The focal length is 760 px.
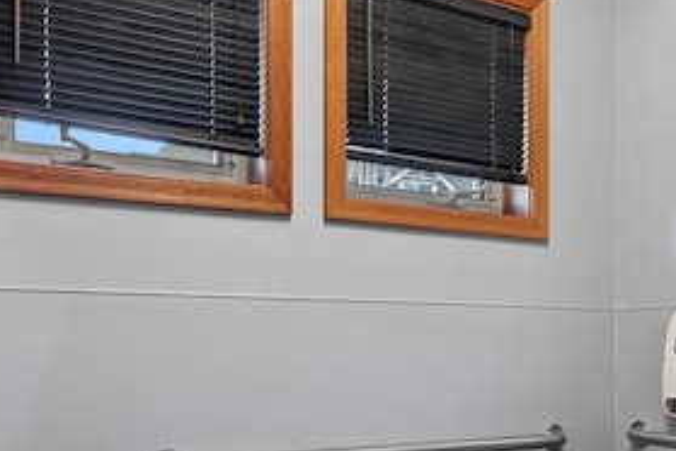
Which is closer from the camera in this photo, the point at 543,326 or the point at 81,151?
the point at 81,151

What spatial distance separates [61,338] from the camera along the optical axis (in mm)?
1536

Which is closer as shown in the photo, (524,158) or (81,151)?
(81,151)

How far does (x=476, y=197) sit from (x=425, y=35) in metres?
0.45

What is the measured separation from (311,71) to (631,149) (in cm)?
98

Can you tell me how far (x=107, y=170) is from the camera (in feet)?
5.39

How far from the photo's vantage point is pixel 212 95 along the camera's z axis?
177cm

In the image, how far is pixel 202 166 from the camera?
5.92 ft

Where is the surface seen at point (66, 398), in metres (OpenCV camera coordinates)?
(-0.54, 0.35, 1.52)

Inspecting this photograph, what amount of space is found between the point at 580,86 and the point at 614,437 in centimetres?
101

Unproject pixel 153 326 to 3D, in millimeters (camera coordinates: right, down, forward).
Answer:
(-383, 216, 1614)

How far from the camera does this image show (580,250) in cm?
214

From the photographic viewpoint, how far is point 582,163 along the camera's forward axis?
86.0 inches

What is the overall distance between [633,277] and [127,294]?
1378 millimetres

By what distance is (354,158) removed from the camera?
6.32 ft

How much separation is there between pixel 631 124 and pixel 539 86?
0.31 m

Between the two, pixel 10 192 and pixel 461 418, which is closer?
pixel 10 192

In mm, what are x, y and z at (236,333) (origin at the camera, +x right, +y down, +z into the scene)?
(-222, 243, 1685)

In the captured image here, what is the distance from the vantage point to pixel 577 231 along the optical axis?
215 centimetres

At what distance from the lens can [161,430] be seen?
1.59 m

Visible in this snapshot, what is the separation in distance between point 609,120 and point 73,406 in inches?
64.8
